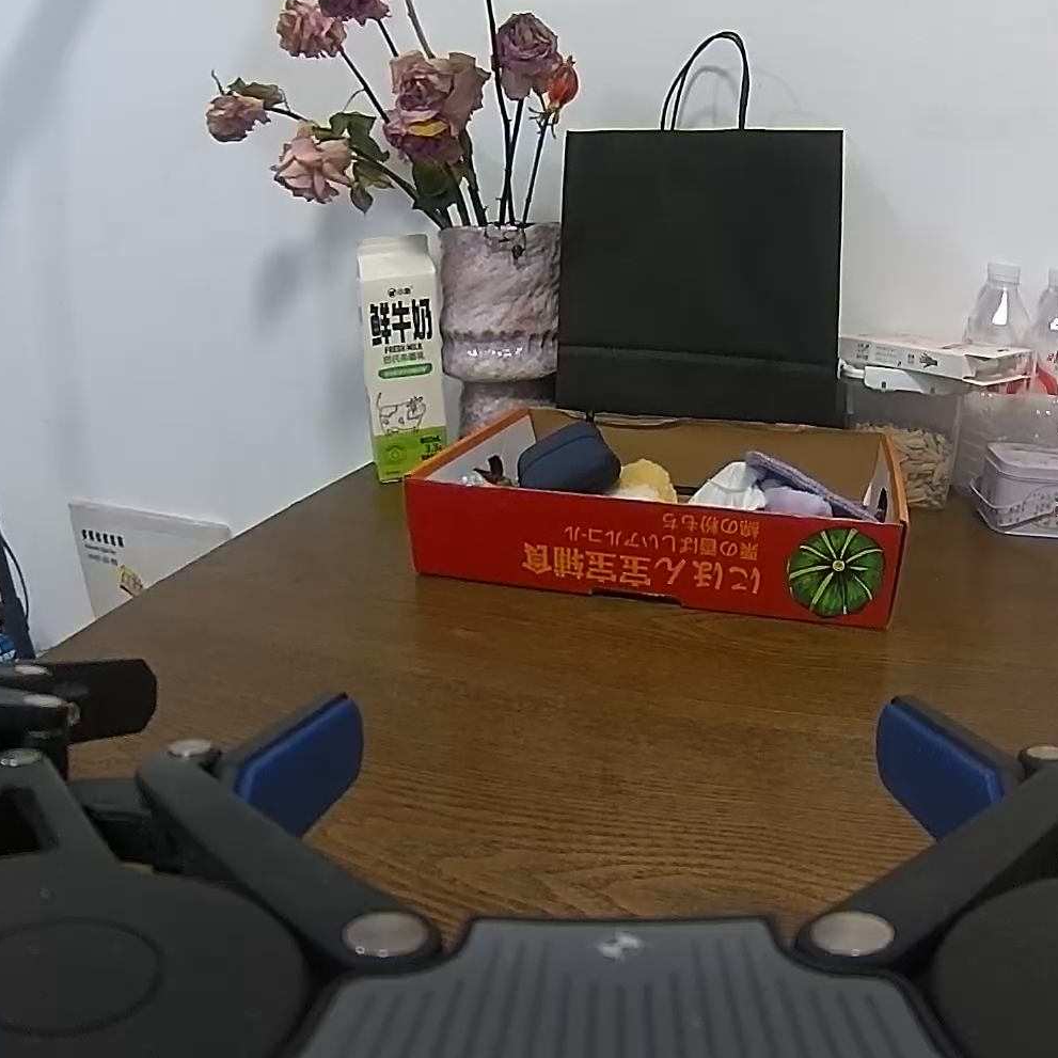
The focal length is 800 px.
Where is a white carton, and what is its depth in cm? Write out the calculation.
Pixel: (397, 271)
Endpoints: (363, 360), (440, 355)
Size in the image = sqrt((440 - 363)**2 + (360 - 355)**2) = 77 px
Real size ~ 7.4 cm
Distance = focal length * real size / size in the image = 800 * 7.4 / 77 = 76.9 cm
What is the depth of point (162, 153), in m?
0.904
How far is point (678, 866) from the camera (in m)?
0.295
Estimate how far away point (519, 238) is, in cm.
69.4
